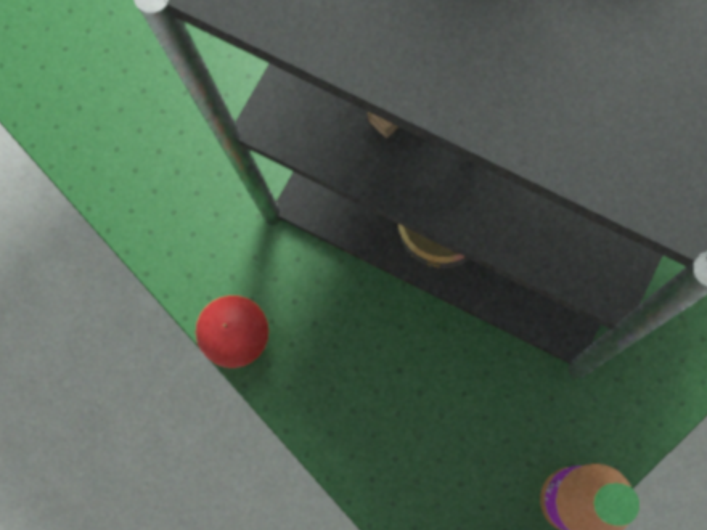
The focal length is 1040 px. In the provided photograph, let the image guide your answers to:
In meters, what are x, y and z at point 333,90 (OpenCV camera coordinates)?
(-0.011, -0.094, 0.563)

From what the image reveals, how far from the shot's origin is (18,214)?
194.4cm

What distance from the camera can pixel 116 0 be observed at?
108.4 centimetres

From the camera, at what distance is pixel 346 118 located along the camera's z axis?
2.583 feet

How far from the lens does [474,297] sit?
980 mm

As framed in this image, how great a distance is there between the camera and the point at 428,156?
2.549 ft

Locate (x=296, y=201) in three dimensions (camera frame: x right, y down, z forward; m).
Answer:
(-0.055, -0.061, 1.011)

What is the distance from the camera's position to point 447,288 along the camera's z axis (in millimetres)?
983

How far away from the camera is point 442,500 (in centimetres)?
95.9

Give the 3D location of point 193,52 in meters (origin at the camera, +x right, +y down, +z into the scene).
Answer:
(-0.095, -0.128, 0.634)

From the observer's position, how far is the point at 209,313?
95.3 centimetres

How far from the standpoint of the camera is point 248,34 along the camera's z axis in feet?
1.85
